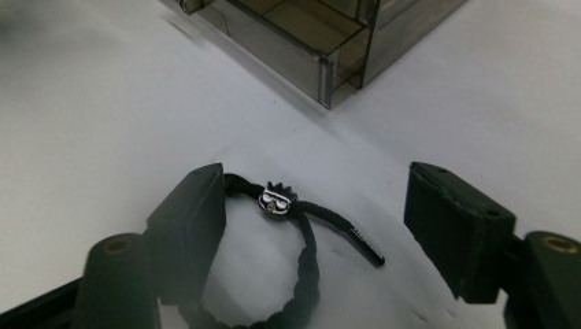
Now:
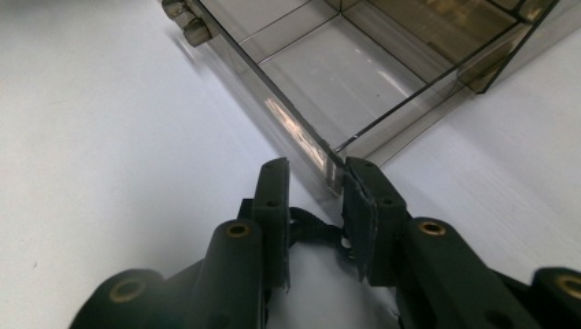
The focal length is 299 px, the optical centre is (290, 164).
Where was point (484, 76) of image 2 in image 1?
[356, 73]
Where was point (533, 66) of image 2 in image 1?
[404, 60]
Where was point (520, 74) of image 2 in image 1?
[394, 68]
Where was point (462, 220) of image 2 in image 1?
[347, 199]
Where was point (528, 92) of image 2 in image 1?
[400, 82]
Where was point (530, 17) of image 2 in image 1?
[365, 21]
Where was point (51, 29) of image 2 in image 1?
out of view
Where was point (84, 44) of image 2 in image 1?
out of view
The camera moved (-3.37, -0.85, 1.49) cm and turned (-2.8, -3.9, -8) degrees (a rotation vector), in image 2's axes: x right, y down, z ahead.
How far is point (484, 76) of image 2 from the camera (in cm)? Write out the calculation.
Same point in image 1: (356, 73)
Lens distortion: small
Without the rotation = (356, 73) rotated by (2.8, 3.9, 8) degrees = (392, 67)
Parallax in x = 392 - 484 = -92 px
Pixels from centre = 392 - 290 = 102 px
Depth = (focal length * move right - pixels from centre * move ahead) / parallax = (299 * (-3.37) - 102 * 1.49) / (-92) = (-1007.63 - 151.98) / (-92) = -1159.61 / (-92) = 12.6 cm
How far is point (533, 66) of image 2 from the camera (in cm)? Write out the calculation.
Same point in image 1: (404, 60)
Lens distortion: small
Without the rotation = (404, 60) rotated by (2.8, 3.9, 8) degrees = (445, 59)
Parallax in x = 445 - 533 = -88 px
Pixels from centre = 445 - 290 = 155 px
Depth = (focal length * move right - pixels from centre * move ahead) / parallax = (299 * (-3.37) - 155 * 1.49) / (-88) = (-1007.63 - 230.95) / (-88) = -1238.58 / (-88) = 14.1 cm
